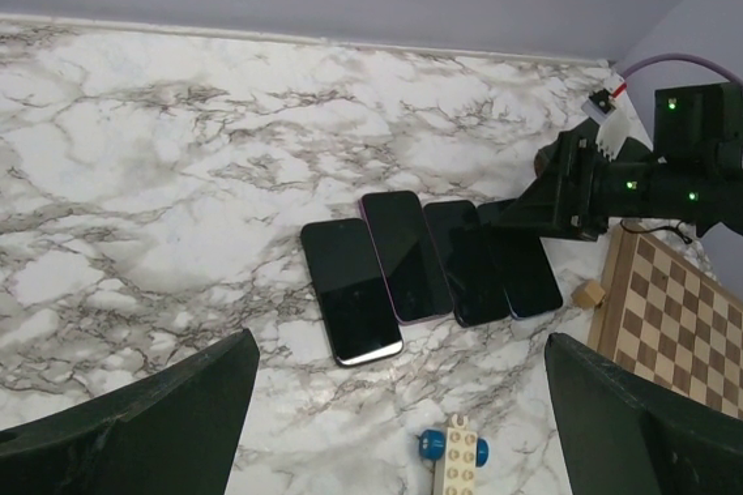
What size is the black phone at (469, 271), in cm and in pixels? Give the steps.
Physical size ≈ 14.4 cm
Endpoints: (449, 202), (485, 322)
Size in the image = √((485 - 449)² + (322 - 202)²) = 125 px
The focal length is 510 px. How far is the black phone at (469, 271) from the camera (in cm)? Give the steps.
Depth = focal length · physical size / size in the image = 510 · 14.4 / 125 = 58.8 cm
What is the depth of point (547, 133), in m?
0.735
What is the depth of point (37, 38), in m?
0.459
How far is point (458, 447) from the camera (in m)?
0.465
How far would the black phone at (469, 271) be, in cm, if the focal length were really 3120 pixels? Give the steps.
Depth = focal length · physical size / size in the image = 3120 · 14.4 / 125 = 359.4 cm
